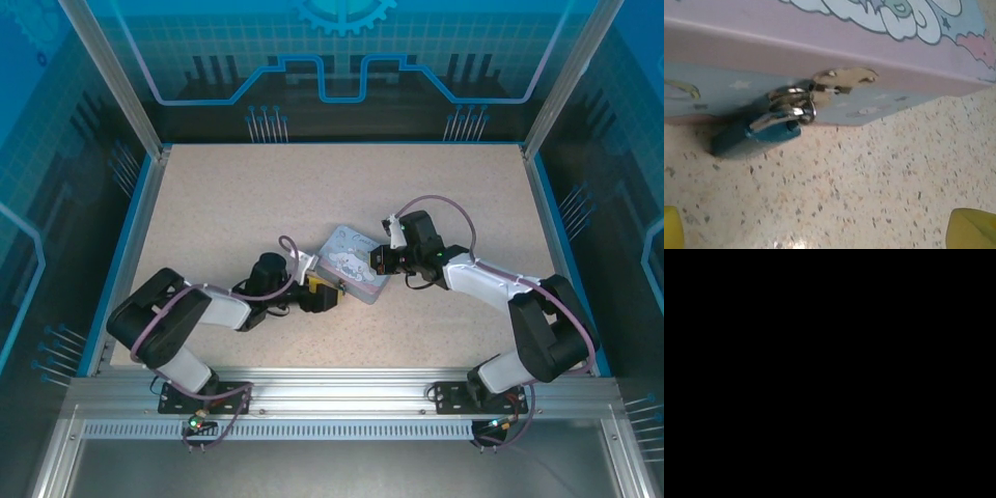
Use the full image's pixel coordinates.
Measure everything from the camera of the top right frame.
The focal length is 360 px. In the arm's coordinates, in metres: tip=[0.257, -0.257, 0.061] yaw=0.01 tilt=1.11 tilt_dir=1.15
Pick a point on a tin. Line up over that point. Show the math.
Tin: at (700, 14)
Spot straight below the gripper: (724, 240)
Error right in the image ≈ -0.046 m
Error up in the image ≈ 0.030 m
Image right, in the arm's axes = (cos(yaw), sin(yaw)) = (cos(0.01), sin(0.01)) = (1.000, 0.010)
Image up, in the arm's axes = (-sin(yaw), cos(yaw)) = (-0.010, 1.000)
Move = error right × image right + error up × image up = -0.046 × (1.000, 0.010) + 0.030 × (-0.010, 1.000) = (-0.046, 0.030) m
Goal = tip + move = (0.257, -0.257) + (-0.046, 0.030) = (0.211, -0.227) m
Distance to move = √((-0.046)² + 0.030²) = 0.055 m
Lined up before moving (within 0.02 m)? 0.055 ≥ 0.02, so no
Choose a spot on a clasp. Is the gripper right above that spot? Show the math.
Clasp: at (837, 80)
Spot straight below the gripper: (724, 240)
Error right in the image ≈ 0.001 m
Error up in the image ≈ 0.040 m
Image right, in the arm's axes = (cos(yaw), sin(yaw)) = (cos(0.01), sin(0.01)) = (1.000, 0.010)
Image up, in the arm's axes = (-sin(yaw), cos(yaw)) = (-0.010, 1.000)
Move = error right × image right + error up × image up = 0.001 × (1.000, 0.010) + 0.040 × (-0.010, 1.000) = (0.001, 0.040) m
Goal = tip + move = (0.257, -0.257) + (0.001, 0.040) = (0.258, -0.217) m
Distance to move = √(0.001² + 0.040²) = 0.040 m
Lined up (within 0.02 m)? 0.040 ≥ 0.02, so no
